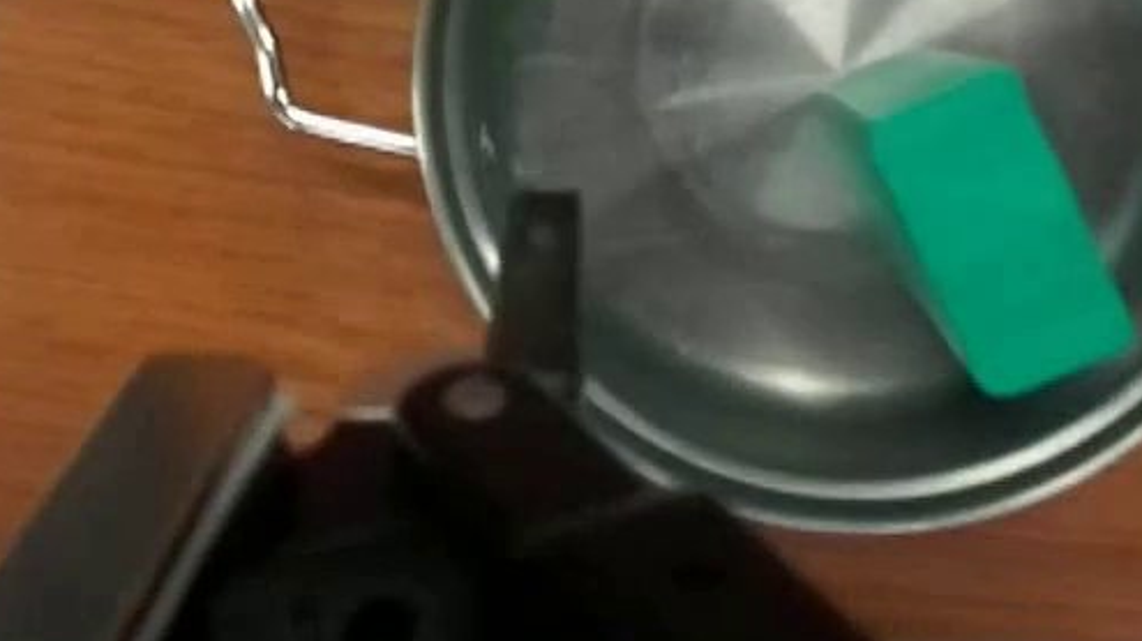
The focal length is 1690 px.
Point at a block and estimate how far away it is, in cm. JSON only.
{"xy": [997, 224], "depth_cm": 18.0}
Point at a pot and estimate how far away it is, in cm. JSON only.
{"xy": [753, 192], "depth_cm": 20.4}
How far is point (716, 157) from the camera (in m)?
0.204
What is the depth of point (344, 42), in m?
0.211
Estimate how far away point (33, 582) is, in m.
0.099
